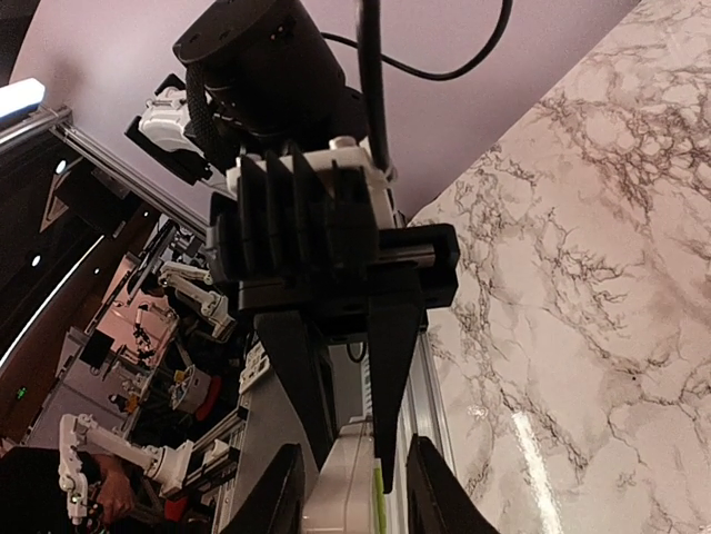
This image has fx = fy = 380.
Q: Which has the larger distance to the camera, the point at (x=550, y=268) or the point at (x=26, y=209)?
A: the point at (x=26, y=209)
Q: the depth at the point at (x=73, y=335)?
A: 292.0 cm
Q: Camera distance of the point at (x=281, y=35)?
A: 12.9 cm
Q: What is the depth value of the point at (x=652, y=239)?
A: 28.0 cm
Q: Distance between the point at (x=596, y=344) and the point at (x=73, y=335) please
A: 387.4 cm
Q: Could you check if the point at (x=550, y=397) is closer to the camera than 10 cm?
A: nope
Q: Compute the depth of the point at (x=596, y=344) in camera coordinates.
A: 28.3 cm
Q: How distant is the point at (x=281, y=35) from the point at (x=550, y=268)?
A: 36.2 cm
